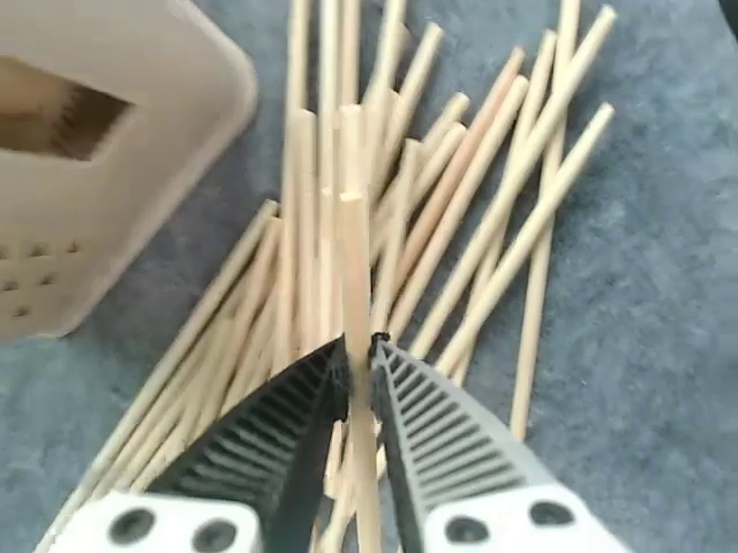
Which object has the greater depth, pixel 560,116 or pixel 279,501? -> Pixel 560,116.
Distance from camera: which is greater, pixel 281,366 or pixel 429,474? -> Pixel 281,366.
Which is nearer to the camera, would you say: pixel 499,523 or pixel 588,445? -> Pixel 499,523.
